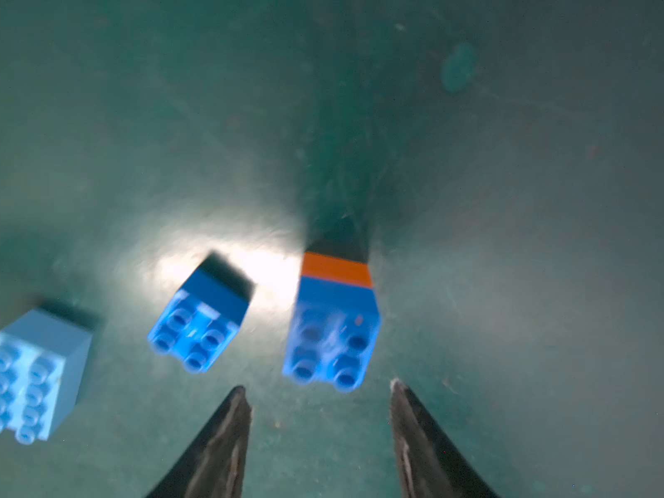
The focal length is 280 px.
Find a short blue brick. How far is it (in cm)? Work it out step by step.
Pixel: (39, 353)
Edge pixels: (16, 439), (48, 314)
Size in the image = √((48 - 16)² + (439 - 314)²) = 129 px
True size ≈ 6.8 cm
Distance from the camera = focal length · true size / size in the image = 280 · 6.8 / 129 = 14.8 cm
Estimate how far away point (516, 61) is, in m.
0.104
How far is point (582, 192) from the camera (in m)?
0.120
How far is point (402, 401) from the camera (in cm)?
8.5
